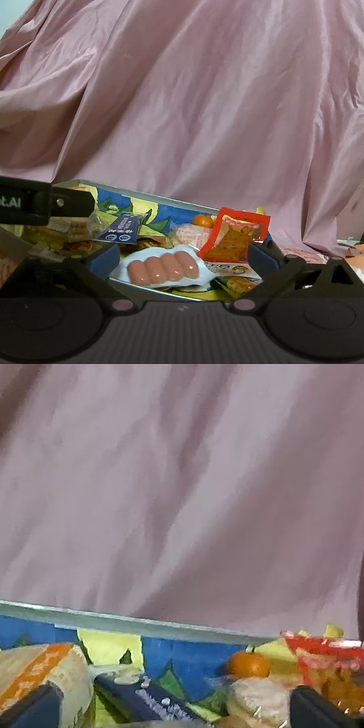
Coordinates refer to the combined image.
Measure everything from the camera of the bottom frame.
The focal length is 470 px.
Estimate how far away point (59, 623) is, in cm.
36.3
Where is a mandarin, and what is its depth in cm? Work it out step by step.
Pixel: (248, 664)
Endpoints: (227, 665), (270, 665)
Size in pixels = 270 − 227 = 43 px
Real size ≈ 3.5 cm
Distance = focal length × real size / size in pixels = 470 × 3.5 / 43 = 38.3 cm
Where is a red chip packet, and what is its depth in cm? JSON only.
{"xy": [337, 672], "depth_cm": 33.9}
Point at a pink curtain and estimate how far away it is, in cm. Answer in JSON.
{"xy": [169, 369], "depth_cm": 41.6}
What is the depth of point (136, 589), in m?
0.44
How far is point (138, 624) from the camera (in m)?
0.39
